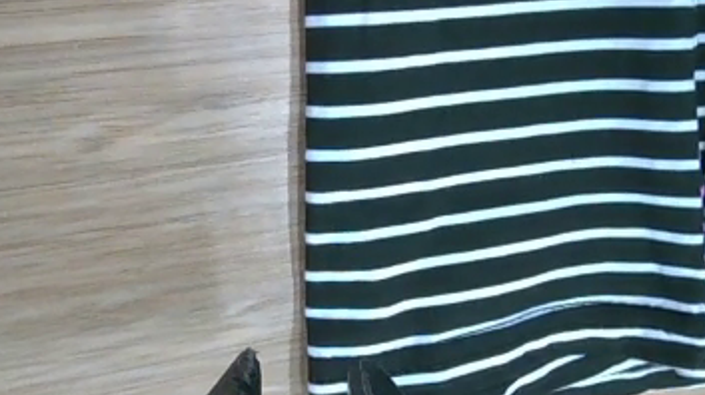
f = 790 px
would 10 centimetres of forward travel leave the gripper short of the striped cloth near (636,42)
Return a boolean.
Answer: false
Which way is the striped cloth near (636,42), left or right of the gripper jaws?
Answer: That's right.
